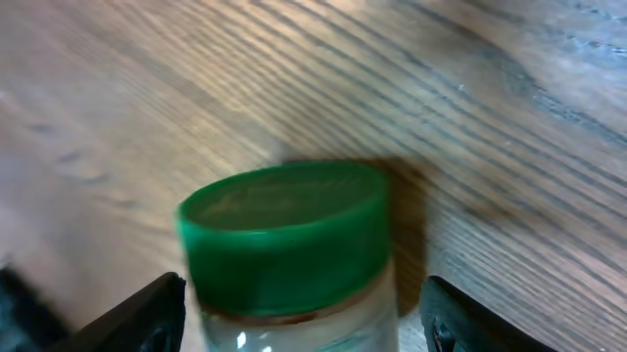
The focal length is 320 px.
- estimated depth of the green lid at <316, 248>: 9.3 cm
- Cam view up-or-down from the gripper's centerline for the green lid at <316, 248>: up
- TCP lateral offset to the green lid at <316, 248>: right by 0.2 cm
